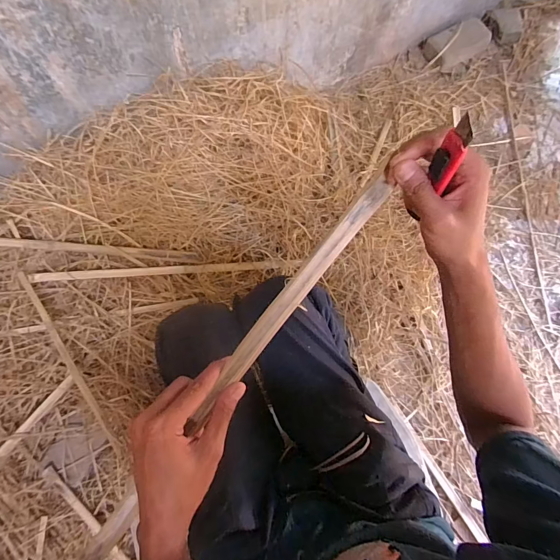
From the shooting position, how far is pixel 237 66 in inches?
35.82

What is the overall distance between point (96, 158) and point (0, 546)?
2.974 feet

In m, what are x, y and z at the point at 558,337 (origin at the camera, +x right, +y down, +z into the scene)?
(0.741, 0.154, 0.962)

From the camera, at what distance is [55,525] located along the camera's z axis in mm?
818

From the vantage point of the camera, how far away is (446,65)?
117.1 cm

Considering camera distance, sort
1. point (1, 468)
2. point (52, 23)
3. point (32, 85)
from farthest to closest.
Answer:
1. point (1, 468)
2. point (32, 85)
3. point (52, 23)

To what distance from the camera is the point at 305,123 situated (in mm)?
925

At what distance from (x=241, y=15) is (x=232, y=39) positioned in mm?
54

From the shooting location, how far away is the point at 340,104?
106.6 cm

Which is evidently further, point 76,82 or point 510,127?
point 510,127

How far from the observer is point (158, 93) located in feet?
2.788

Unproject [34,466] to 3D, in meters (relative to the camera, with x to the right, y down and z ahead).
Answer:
(-0.575, 0.437, 0.847)

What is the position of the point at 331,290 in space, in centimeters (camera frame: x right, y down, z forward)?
(13.4, 2.6, 94.0)

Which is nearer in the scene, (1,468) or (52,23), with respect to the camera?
(52,23)

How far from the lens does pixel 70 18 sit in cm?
66.2

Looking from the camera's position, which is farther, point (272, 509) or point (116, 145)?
point (116, 145)

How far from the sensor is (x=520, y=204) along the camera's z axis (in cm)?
108.4

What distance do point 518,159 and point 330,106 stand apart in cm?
62.2

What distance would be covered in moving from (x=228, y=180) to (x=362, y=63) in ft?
2.104

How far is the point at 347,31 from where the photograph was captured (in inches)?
40.15

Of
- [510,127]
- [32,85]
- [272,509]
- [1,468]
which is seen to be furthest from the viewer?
[510,127]

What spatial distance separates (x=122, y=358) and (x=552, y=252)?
3.955 ft

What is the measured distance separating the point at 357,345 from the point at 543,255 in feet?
2.022
